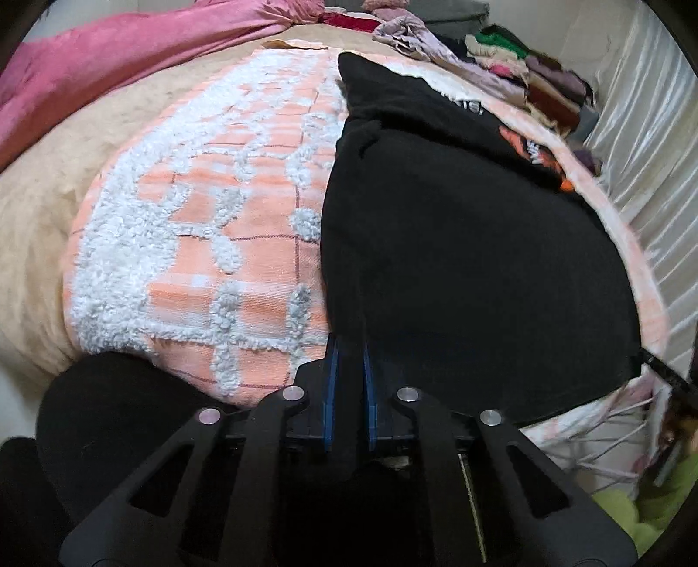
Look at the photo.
Query: which one is more distant the point at (438, 108) or the point at (122, 318)
Result: The point at (438, 108)
Query: Who's farther from the camera here, the point at (152, 130) or the point at (427, 293)?
Result: The point at (152, 130)
Query: Does the point at (412, 378) lie farther from the camera than the point at (318, 213)? True or false?
Result: False
Query: How far is the point at (248, 169) to the point at (427, 293)?
Result: Approximately 127 millimetres
Query: Measure how far the point at (152, 130) and the point at (318, 213) are from each other.
Result: Approximately 181 millimetres
